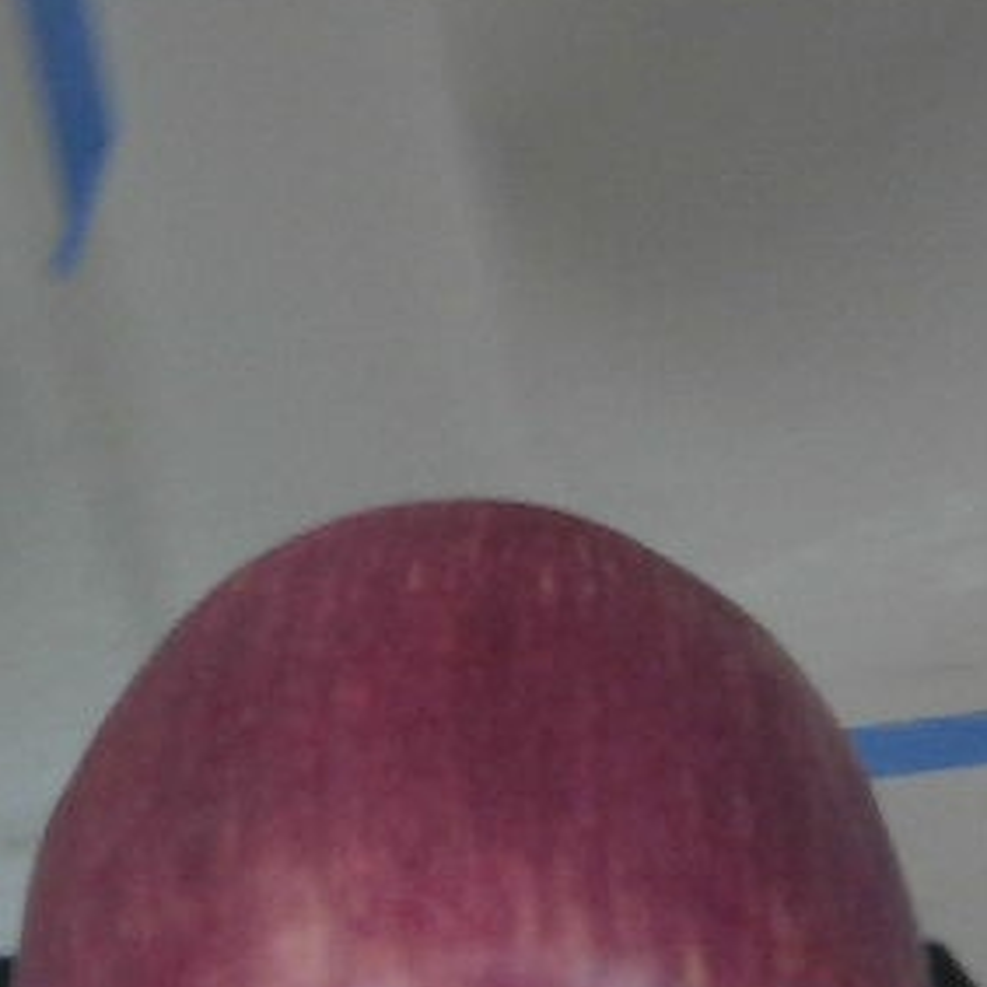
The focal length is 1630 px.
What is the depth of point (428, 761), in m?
0.135
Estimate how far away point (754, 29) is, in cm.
22.5
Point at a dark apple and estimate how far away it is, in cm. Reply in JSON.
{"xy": [474, 932], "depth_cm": 12.3}
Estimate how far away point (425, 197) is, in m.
0.237
